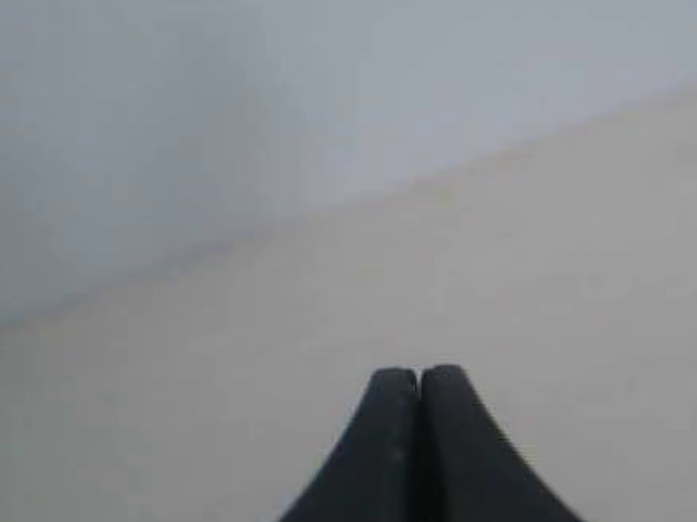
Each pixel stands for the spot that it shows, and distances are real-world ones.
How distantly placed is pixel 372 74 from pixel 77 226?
12.08 inches

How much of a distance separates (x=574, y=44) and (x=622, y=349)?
0.336 metres

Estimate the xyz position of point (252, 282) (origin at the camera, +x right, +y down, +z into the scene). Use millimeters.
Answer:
(-76, 17, 635)

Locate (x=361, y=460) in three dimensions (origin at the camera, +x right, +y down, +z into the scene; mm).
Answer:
(2, 22, 91)

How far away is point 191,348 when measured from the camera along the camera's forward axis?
1.919ft

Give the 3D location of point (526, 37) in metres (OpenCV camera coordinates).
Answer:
(0.152, -0.191, 0.656)

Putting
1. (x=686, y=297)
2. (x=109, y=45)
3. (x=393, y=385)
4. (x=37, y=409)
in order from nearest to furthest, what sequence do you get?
(x=393, y=385) → (x=686, y=297) → (x=37, y=409) → (x=109, y=45)

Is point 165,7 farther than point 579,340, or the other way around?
point 165,7

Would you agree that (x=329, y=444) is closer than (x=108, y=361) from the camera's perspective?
Yes

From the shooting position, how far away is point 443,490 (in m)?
0.087

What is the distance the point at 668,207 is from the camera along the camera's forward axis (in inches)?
20.50

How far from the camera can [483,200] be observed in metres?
0.616

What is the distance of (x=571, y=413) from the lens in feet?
1.320

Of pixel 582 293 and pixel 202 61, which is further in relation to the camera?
pixel 202 61

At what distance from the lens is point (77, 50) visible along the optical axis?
0.656 meters

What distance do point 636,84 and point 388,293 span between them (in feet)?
1.047

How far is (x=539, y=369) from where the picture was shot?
43.6 centimetres

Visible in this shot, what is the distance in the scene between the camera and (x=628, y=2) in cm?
64.0

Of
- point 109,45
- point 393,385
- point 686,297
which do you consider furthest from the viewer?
point 109,45

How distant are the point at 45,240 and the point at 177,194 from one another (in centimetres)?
13.1

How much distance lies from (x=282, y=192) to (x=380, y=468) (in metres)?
0.655

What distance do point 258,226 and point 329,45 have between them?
0.188 metres

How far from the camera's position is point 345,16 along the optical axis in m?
0.643
